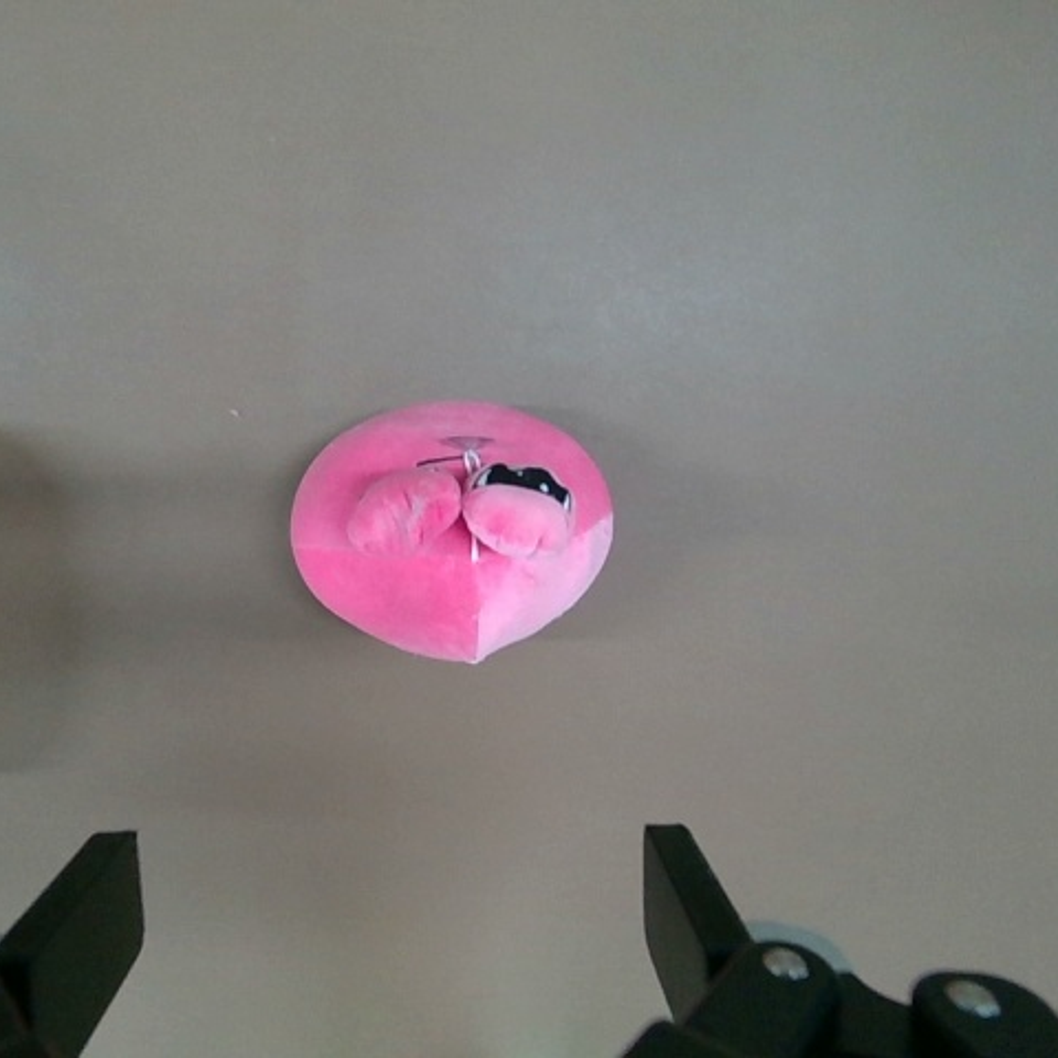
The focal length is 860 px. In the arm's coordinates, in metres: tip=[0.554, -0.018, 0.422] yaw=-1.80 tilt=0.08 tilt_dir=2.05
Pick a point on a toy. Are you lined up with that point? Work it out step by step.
Toy: pixel (452, 523)
Spot straight below the gripper: (456, 562)
Gap right in the picture ≈ 0.000 m
Gap up in the picture ≈ 0.024 m
Picture right, in the arm's axes = (cos(yaw), sin(yaw)) = (cos(-1.80), sin(-1.80)) = (-0.227, -0.974)
Picture up, in the arm's axes = (-sin(yaw), cos(yaw)) = (0.974, -0.227)
Move = gap right × picture right + gap up × picture up = 0.000 × (-0.227, -0.974) + 0.024 × (0.974, -0.227) = (0.023, -0.005) m
New position = tip + move = (0.554, -0.018) + (0.023, -0.005) = (0.577, -0.023) m
Distance to move = √(0.023² + (-0.005)²) = 0.024 m
Lined up (within 0.02 m)? 0.024 ≥ 0.02, so no
